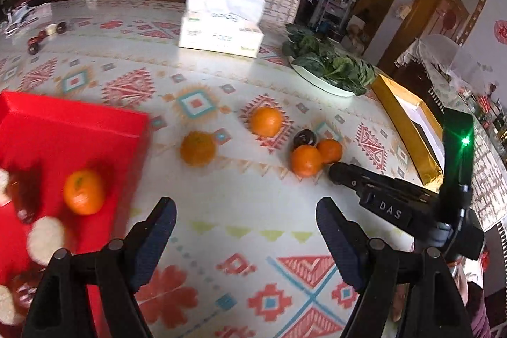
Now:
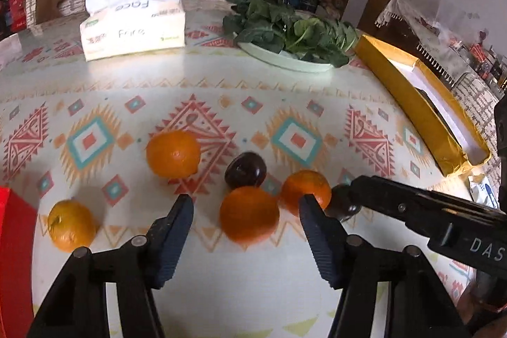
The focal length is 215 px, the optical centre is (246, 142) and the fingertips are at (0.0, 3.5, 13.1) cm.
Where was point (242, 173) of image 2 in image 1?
[304, 140]
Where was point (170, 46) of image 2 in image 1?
[246, 54]
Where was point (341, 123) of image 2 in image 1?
[354, 132]
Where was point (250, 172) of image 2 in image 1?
[307, 140]
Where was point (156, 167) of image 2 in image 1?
[254, 128]
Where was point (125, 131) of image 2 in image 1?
[225, 104]
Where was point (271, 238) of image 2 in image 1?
[313, 179]
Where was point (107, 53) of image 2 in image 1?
[198, 46]
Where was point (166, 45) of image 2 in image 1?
[243, 53]
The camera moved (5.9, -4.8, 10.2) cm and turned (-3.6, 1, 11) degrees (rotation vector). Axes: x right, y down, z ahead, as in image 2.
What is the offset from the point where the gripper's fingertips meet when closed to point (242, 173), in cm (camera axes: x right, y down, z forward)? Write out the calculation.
Same point in image 1: (304, 140)
Lens distortion: small
With the camera's turn undone = (304, 140) rotated by (3.6, -1, -11) degrees = (298, 116)
Shift in y = 116 − 173 = -57 px
Pixels from centre = 116 − 142 = -26 px
Depth = (focal length × move down − pixels from centre × move ahead) / shift = (215 × (-4.8) − (-26) × 10.2) / (-57) = (-1032 − (-265.2)) / (-57) = -766.8 / (-57) = 13.5 cm
Right of the camera = (x − centre x) × depth / focal length = (242 − 246) × 13.5 / 215 = -0.3 cm
Down from the camera = (y − centre y) × depth / focal length = (173 − 142) × 13.5 / 215 = 1.9 cm
Offset = (right, down, depth) − fingertips = (-0.3, 1.9, 13.5) − (0.0, 3.5, 13.1) = (-0.3, -1.6, 0.4) cm
Between the fingers? maybe
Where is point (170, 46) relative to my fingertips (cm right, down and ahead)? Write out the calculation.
Same point in image 1: (246, 54)
Lens distortion: too large to triangulate
Depth by eye ≈ 24.3 cm
Right of the camera ≈ -9.8 cm
Down from the camera ≈ -12.2 cm
Offset = (right, down, depth) − fingertips = (-9.8, -12.2, 24.3) − (0.0, 3.5, 13.1) = (-9.8, -15.7, 11.2) cm
Between the fingers? no
